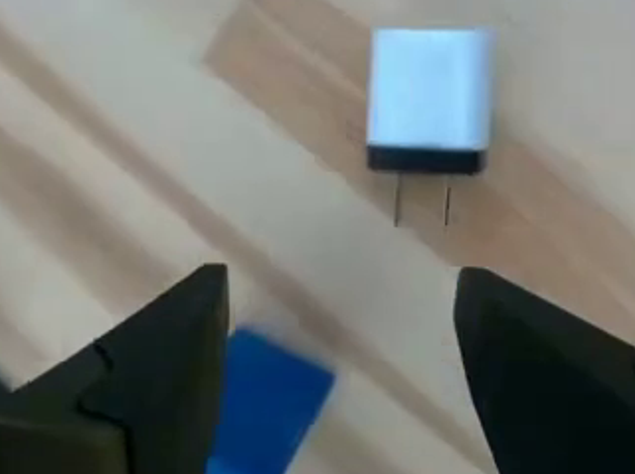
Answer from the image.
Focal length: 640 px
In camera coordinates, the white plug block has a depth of 0.150 meters.
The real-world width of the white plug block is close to 0.029 meters.
